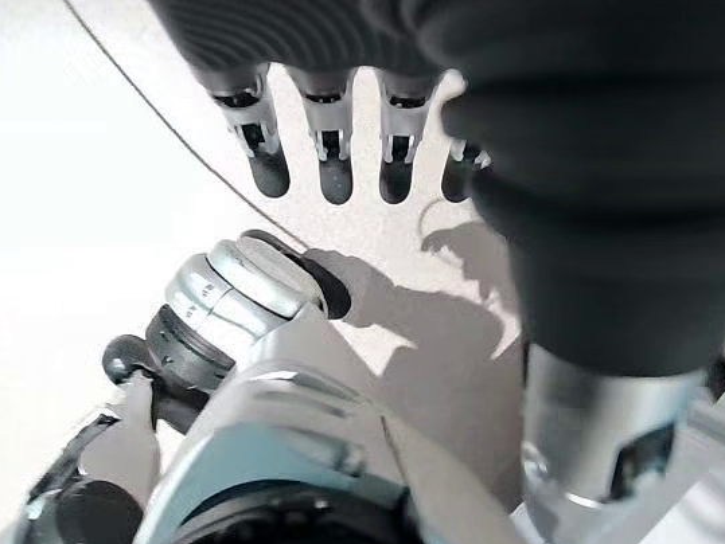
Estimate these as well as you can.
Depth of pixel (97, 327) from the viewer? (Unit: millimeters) 586 millimeters
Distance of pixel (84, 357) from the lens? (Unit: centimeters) 58.6 centimeters
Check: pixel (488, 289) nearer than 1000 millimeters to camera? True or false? true
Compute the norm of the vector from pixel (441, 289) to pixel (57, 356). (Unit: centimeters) 59.4 centimeters
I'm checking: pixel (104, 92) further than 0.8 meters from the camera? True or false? false
